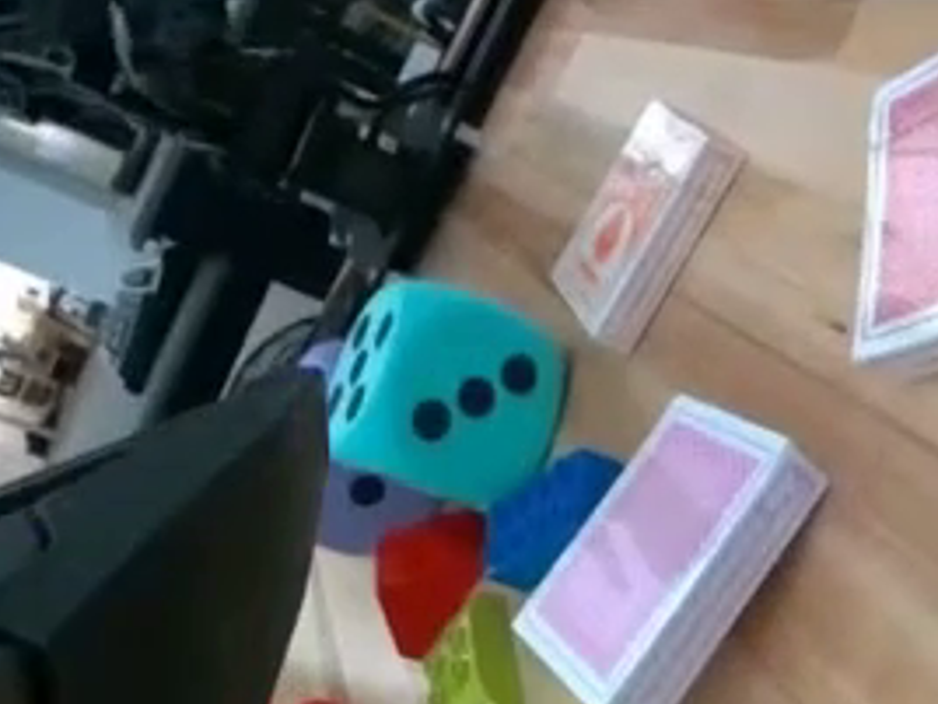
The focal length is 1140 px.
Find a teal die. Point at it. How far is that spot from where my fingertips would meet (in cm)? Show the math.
Where the fingertips would meet: at (660, 417), depth: about 10.9 cm
Teal die: at (449, 390), depth: about 46.3 cm
Ahead = object depth - fingertip depth = 46.3 - 10.9 = 35.4 cm
Right of the fingertips: about -5.1 cm
Down from the fingertips: about 4.9 cm
Total distance = sqrt(ahead^2 + right^2 + down^2) = sqrt(35.4^2 + (-5.1)^2 + 4.9^2) = 36.1 cm
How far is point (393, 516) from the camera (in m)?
0.549
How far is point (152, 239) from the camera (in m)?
1.128
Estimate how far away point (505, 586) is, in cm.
46.7
